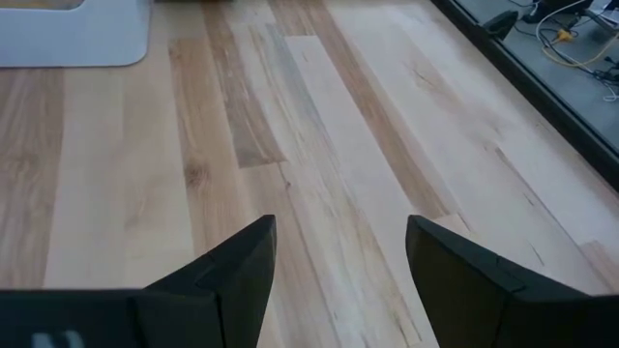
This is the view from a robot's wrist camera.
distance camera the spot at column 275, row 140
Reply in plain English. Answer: Depth: 285mm.
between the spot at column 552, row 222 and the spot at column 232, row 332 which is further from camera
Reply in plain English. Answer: Looks like the spot at column 552, row 222.
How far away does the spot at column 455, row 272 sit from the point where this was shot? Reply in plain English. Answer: Roughly 75mm from the viewpoint.
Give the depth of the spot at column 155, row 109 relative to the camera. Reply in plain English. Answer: Approximately 283mm.
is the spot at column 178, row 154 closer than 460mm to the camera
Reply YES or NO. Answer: YES.
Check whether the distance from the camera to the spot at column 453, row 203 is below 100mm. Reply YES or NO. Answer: NO.
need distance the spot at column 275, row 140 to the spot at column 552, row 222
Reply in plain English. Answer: About 263mm apart.
